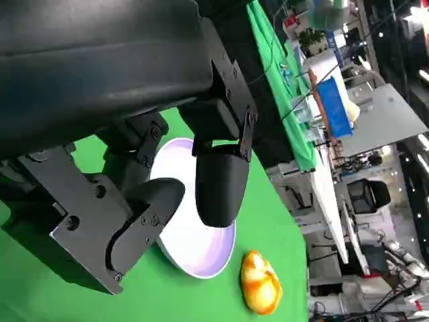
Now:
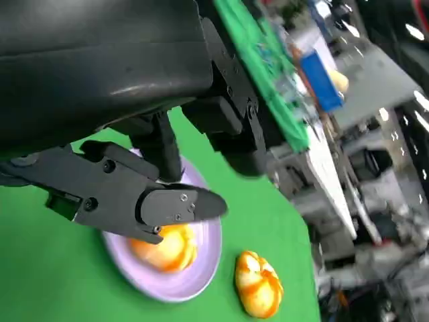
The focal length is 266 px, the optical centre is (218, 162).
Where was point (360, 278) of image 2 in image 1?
[344, 309]
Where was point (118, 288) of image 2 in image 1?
[150, 257]
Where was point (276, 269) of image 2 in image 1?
[276, 272]
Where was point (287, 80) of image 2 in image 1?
[302, 101]
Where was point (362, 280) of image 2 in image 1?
[345, 311]
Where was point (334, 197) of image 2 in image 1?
[332, 220]
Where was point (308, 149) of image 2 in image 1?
[313, 169]
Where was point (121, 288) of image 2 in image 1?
[152, 257]
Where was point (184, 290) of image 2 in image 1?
[201, 271]
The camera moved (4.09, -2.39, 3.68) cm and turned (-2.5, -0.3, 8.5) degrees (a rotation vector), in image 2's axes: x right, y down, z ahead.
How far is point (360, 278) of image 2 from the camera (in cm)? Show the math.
In image 1: (344, 309)
Lens distortion: small
With the camera's turn undone = (344, 309) rotated by (2.5, 0.3, -8.5) degrees = (362, 275)
Parallax in y = 275 - 278 = -3 px, too small to triangulate
Estimated depth ≈ 208.4 cm
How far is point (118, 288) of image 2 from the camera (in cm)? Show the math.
In image 1: (150, 257)
Lens distortion: small
With the camera's turn undone = (150, 257) rotated by (2.5, 0.3, -8.5) degrees = (166, 253)
Parallax in x = 166 - 118 = 48 px
Pixels from centre = 166 - 218 = -52 px
Depth = (focal length × move right - pixels from centre × move ahead) / parallax = (266 × 4.09 - (-52) × 3.68) / 48 = (1087.94 - (-191.36)) / 48 = 1279.3 / 48 = 26.7 cm
